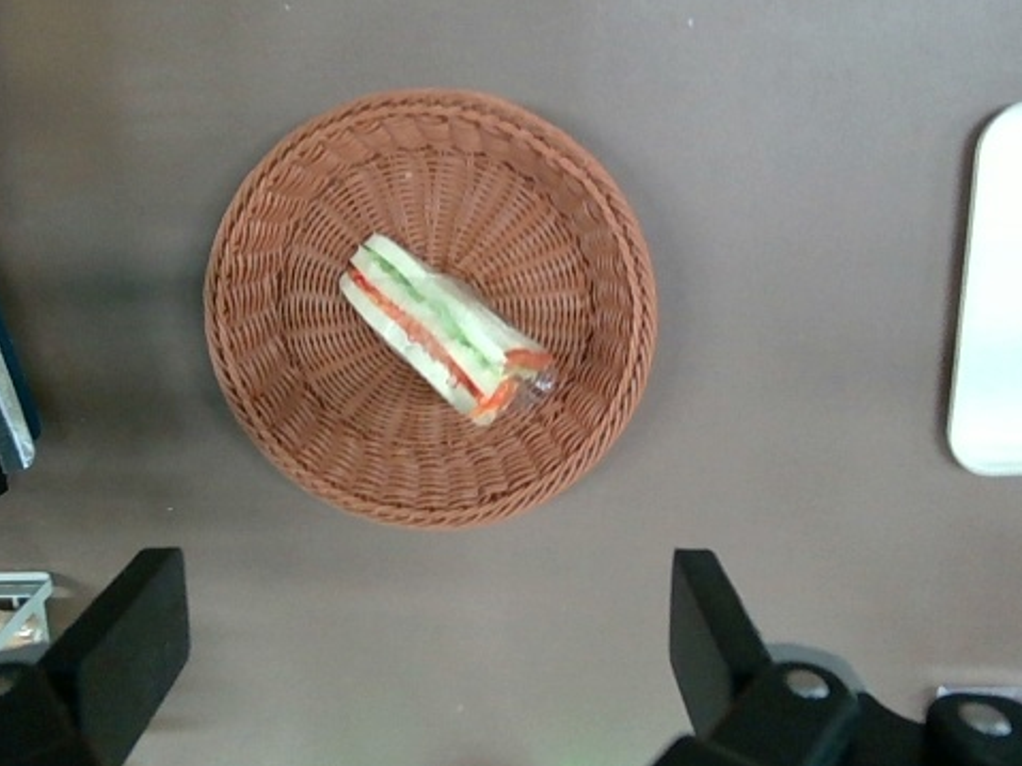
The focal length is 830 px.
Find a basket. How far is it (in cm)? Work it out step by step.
Position in the image: (464, 178)
Endpoints: (205, 309), (653, 309)
Span in the image = 653 - 205 = 448 px
Actual span ≈ 28.9 cm
Distance = focal length × actual span / span in the image = 830 × 28.9 / 448 = 53.5 cm
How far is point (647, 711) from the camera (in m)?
0.66
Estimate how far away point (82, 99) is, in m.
0.56
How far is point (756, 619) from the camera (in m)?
0.64
